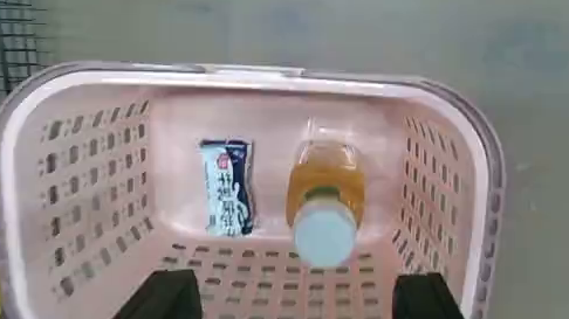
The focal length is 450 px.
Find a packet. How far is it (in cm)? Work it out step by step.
Pixel: (225, 187)
Edges: (224, 140), (228, 235)
Apparent size = sqrt((228 - 224)^2 + (235 - 140)^2) = 95 px
True size ≈ 8.9 cm
Depth = focal length * true size / apparent size = 450 * 8.9 / 95 = 42.2 cm
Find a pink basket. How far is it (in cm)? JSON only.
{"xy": [22, 205], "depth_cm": 26.8}
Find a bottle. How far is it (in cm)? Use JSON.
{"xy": [324, 200], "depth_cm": 28.8}
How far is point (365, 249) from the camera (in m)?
0.438
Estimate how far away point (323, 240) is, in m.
0.275
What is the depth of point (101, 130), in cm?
34.0
